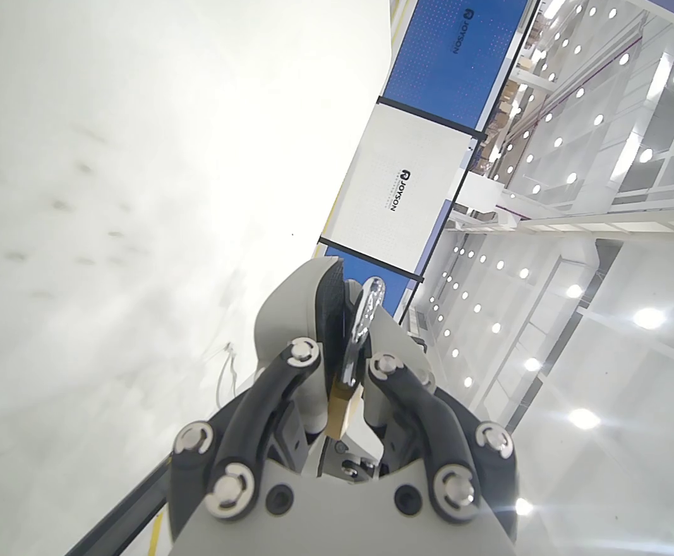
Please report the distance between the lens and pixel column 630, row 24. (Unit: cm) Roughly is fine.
About 771 centimeters.

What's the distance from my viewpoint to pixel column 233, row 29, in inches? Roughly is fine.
About 6 inches from the camera.

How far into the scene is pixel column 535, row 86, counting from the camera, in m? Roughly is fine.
About 11.40 meters.

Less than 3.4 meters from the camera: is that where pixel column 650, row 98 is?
no

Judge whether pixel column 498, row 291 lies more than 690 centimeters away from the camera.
yes

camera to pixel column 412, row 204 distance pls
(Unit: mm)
2879 millimeters from the camera.

